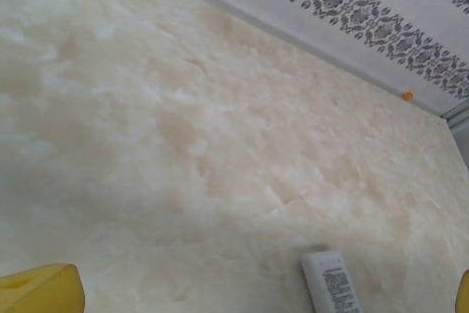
What do the fingertips have to move, sideways, up/down and forward/back, to reach the remote control? [inches]
Answer:
2.4 inches to the right, 8.4 inches down, 7.1 inches forward
